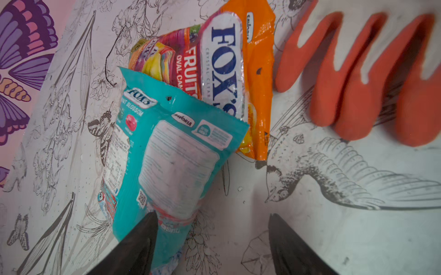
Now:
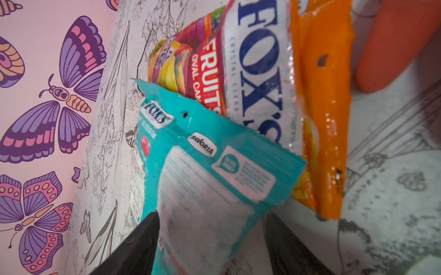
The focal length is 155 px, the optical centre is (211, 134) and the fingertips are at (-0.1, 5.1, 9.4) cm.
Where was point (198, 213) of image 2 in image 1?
[181, 163]
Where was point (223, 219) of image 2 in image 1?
[199, 164]
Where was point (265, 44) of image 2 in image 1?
[227, 56]
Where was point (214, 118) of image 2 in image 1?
[193, 101]
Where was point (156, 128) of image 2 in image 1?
[142, 108]
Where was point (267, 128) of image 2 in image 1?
[228, 109]
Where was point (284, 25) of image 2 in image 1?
[239, 47]
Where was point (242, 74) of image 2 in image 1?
[213, 73]
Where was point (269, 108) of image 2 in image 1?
[229, 96]
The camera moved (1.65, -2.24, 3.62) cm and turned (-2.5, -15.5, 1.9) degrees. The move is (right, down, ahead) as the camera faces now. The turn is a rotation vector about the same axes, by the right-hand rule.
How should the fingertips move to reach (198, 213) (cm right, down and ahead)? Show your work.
Match in image 1: (181, 163)
Lens distortion: small
With the camera's turn undone = (181, 163) rotated by (2.5, 15.5, -1.9) degrees = (224, 156)
Shift in y = 156 − 213 = -57 px
Pixels from centre = 156 − 134 = 22 px
Depth = (focal length × move down − pixels from centre × move ahead) / shift = (155 × (-2.24) − 22 × 3.62) / (-57) = (-347.2 − 79.64) / (-57) = -426.84 / (-57) = 7.5 cm
Right of the camera ≈ -0.6 cm
Down from the camera ≈ 3.6 cm
From the fingertips = (right, down, depth) − fingertips = (-0.6, 3.6, 7.5) − (-0.1, 5.1, 9.4) = (-0.5, -1.5, -1.9) cm
If I closed now, would that point be between the fingertips? no
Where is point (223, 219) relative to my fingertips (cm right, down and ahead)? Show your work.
Match in image 1: (199, 164)
Lens distortion: small
With the camera's turn undone = (199, 164) rotated by (2.5, 15.5, -1.9) degrees = (242, 157)
Shift in y = 157 − 219 = -62 px
Pixels from centre = 157 − 134 = 23 px
Depth = (focal length × move down − pixels from centre × move ahead) / shift = (155 × (-2.24) − 23 × 3.62) / (-62) = (-347.2 − 83.26) / (-62) = -430.46 / (-62) = 6.9 cm
Right of the camera ≈ 0.5 cm
Down from the camera ≈ 3.6 cm
From the fingertips = (right, down, depth) − fingertips = (0.5, 3.6, 6.9) − (-0.1, 5.1, 9.4) = (0.6, -1.5, -2.5) cm
If I closed now, would that point be between the fingertips? no
